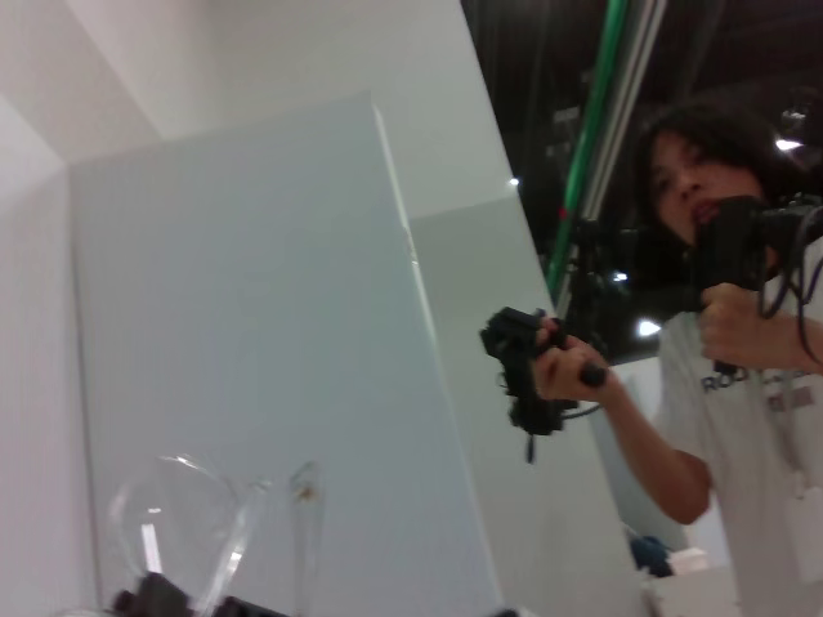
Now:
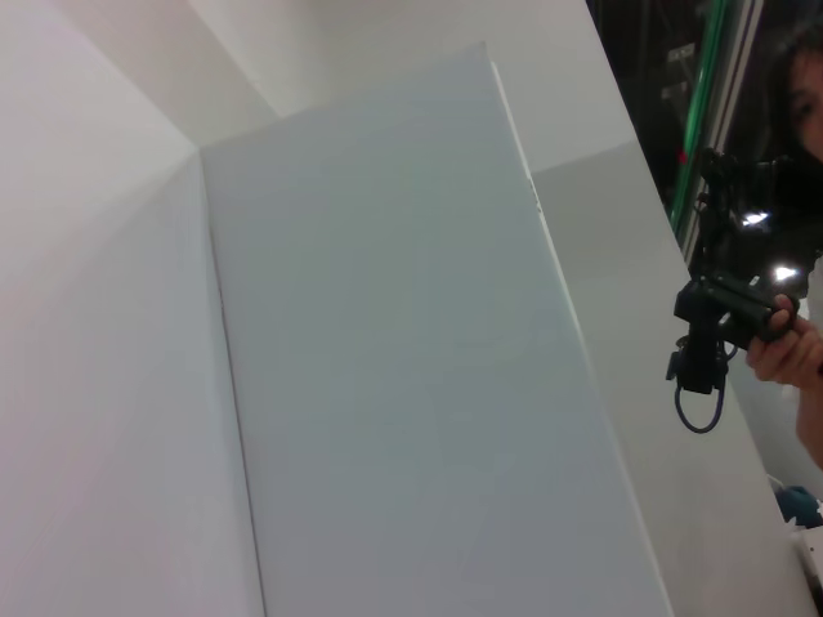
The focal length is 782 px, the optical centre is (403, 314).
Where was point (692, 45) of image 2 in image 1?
[576, 109]
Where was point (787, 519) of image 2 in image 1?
[639, 567]
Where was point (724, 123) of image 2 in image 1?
[601, 184]
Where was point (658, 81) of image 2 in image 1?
[544, 139]
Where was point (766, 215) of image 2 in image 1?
[626, 279]
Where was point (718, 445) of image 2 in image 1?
[576, 492]
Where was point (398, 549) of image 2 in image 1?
[247, 596]
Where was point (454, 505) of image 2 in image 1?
[308, 551]
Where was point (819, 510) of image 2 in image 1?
[667, 560]
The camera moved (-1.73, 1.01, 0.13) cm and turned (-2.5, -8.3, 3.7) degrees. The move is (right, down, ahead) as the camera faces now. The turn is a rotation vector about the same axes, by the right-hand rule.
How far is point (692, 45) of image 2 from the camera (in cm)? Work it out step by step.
Same point in image 1: (576, 109)
Lens distortion: small
Without the rotation = (576, 109) rotated by (2.5, 8.3, -3.7) degrees = (687, 47)
Parallax in x = 687 - 692 = -5 px, too small to triangulate
Depth by eye ≈ 523.2 cm
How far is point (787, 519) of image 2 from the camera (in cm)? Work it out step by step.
Same point in image 1: (639, 567)
Lens distortion: small
Without the rotation = (639, 567) rotated by (2.5, 8.3, -3.7) degrees = (781, 523)
Parallax in x = 781 - 787 = -6 px, too small to triangulate
Depth by eye ≈ 186.8 cm
